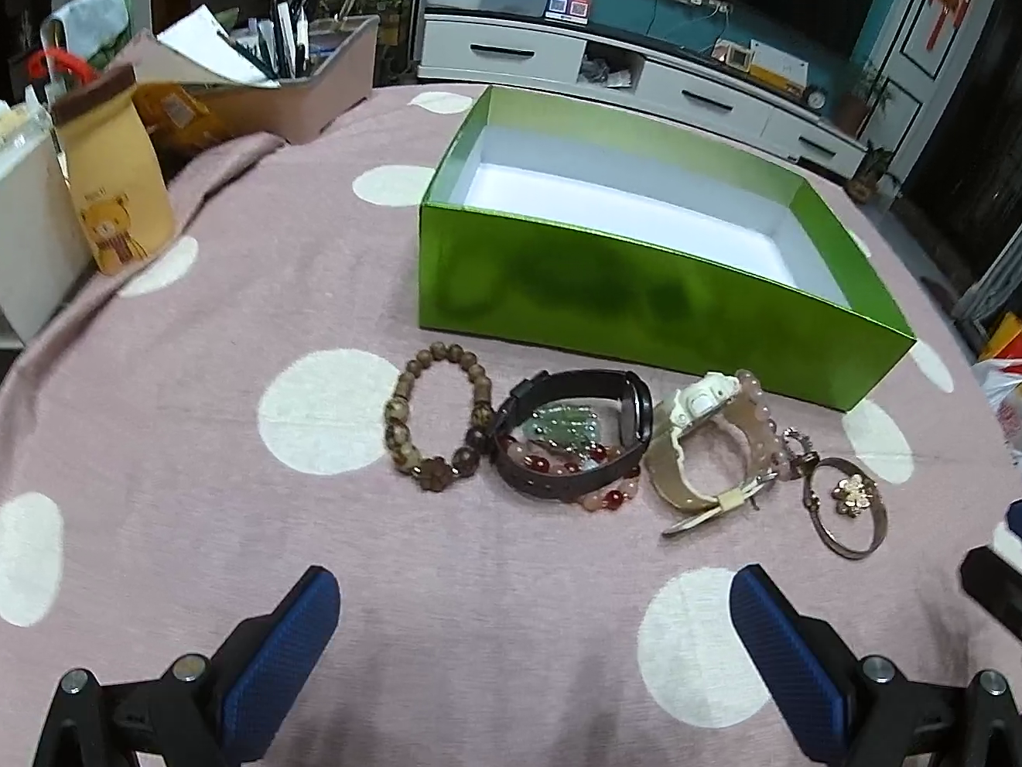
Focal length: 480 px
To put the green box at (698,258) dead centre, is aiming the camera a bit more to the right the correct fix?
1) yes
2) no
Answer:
1
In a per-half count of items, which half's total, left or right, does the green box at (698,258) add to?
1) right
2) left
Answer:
1
